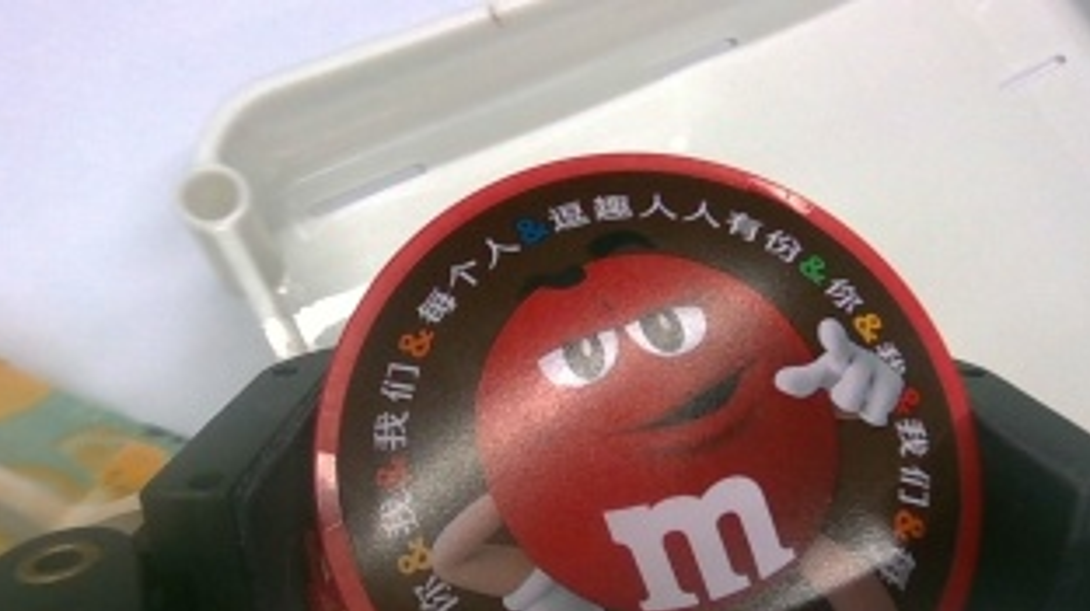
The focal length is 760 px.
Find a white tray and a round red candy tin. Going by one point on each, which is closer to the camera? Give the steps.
White tray: pixel (1053, 148), depth ≈ 26.8 cm
Round red candy tin: pixel (651, 455), depth ≈ 8.0 cm
Compare the depths: 8.0 < 26.8
Closer to the camera: round red candy tin
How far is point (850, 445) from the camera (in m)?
0.082
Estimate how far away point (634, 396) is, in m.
0.082
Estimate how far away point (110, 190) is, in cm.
20.4
